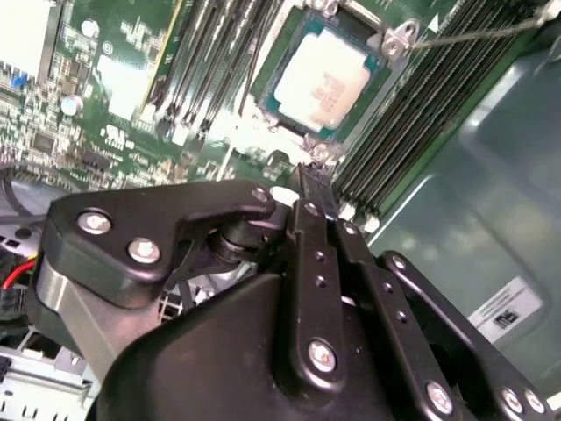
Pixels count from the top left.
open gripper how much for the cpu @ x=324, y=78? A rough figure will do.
roughly 48 millimeters
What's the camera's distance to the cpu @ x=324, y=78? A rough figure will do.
roughly 190 millimeters
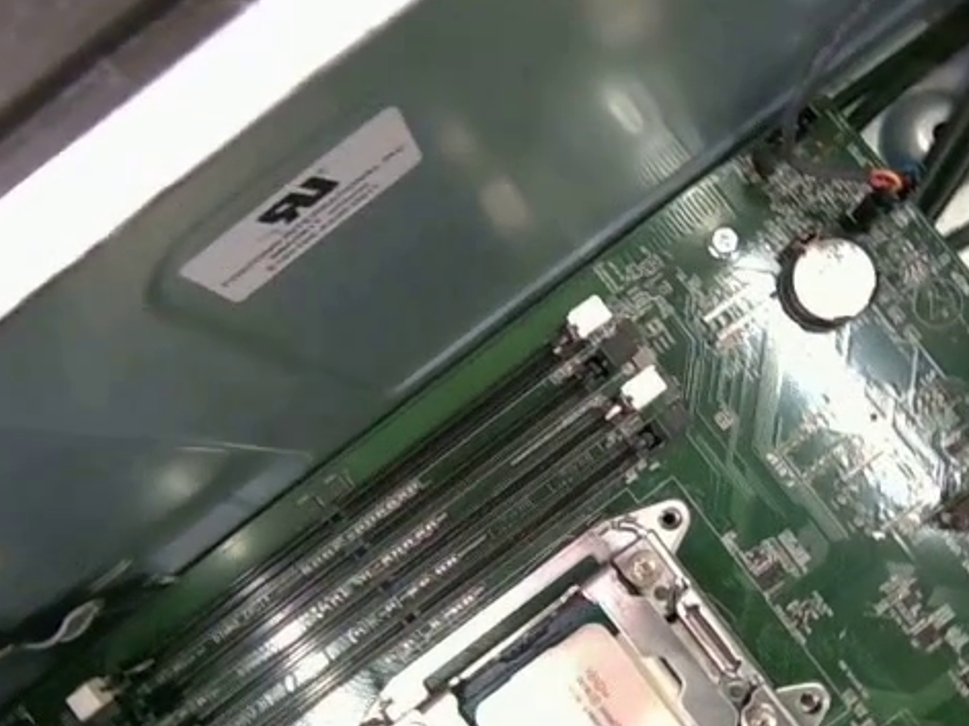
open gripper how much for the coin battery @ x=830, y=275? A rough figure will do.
roughly 23 millimeters
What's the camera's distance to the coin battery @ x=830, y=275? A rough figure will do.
roughly 195 millimeters
